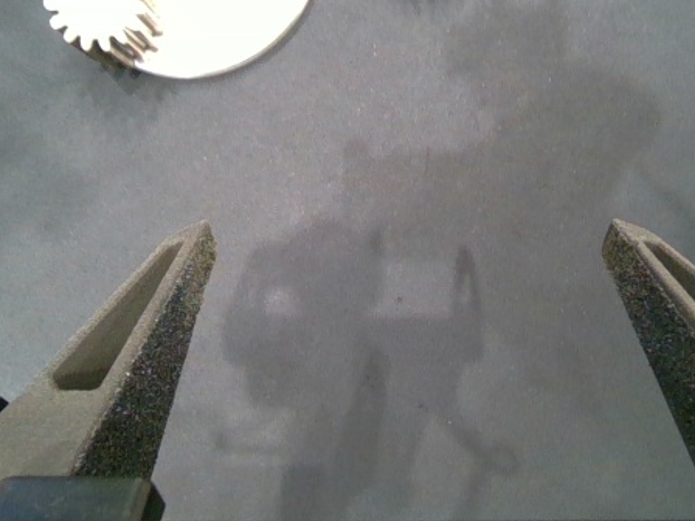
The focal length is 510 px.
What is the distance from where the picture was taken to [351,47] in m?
0.25

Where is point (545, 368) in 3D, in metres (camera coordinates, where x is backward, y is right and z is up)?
(-0.264, 0.105, -0.057)

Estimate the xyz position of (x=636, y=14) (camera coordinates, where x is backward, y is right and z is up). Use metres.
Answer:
(-0.252, 0.149, 0.127)

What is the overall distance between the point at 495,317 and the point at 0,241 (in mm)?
256

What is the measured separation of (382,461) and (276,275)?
0.11m

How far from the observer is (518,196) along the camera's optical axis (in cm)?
25.8

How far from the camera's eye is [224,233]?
0.850 ft

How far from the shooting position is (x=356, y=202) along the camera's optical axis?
0.26 meters

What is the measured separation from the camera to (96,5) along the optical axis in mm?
215

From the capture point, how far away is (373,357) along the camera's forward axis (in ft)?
0.86

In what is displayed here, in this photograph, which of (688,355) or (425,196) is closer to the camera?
(688,355)

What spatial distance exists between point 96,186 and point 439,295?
183 millimetres

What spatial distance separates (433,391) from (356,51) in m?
0.18

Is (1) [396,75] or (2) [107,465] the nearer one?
(2) [107,465]

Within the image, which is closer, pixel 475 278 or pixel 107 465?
pixel 107 465

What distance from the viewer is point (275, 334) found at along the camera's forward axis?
10.32 inches

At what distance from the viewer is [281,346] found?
10.34 inches

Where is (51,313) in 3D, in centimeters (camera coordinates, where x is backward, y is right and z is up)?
(-26.1, -15.1, -2.7)

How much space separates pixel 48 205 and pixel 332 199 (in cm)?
14.4

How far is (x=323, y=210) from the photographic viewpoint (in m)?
0.26
